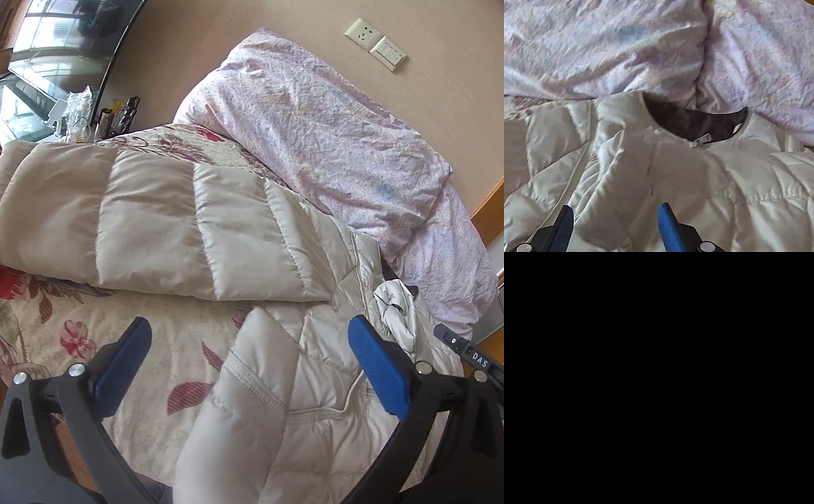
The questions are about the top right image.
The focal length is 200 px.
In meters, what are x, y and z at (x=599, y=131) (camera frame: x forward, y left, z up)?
(0.295, 0.089, -0.007)

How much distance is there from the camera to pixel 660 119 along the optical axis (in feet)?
1.09

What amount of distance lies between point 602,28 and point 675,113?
236mm

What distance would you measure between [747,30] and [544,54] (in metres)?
0.45

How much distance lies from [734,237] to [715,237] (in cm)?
2.2

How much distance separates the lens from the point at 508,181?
19.9 cm

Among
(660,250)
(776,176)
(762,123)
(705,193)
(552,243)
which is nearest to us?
(552,243)

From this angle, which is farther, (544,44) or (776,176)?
(544,44)

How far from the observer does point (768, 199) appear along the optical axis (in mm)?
221

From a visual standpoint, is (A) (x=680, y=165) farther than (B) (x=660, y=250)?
Yes

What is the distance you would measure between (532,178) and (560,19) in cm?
38.0

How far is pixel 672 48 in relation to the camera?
37.0cm

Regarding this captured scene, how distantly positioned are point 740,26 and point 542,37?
0.45m

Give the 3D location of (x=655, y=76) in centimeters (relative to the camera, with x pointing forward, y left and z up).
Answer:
(37.2, 0.4, 9.2)

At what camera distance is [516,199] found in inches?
7.03

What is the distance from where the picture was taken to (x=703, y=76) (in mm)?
402

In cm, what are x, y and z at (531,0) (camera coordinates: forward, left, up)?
(40.4, 31.9, 37.2)

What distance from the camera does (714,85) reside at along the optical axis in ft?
1.30

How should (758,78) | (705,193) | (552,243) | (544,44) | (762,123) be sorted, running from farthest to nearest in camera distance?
(544,44), (758,78), (762,123), (705,193), (552,243)

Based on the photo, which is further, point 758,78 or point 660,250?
point 758,78

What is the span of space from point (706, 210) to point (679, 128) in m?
0.15

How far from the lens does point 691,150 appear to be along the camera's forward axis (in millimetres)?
273

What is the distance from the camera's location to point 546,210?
176 mm
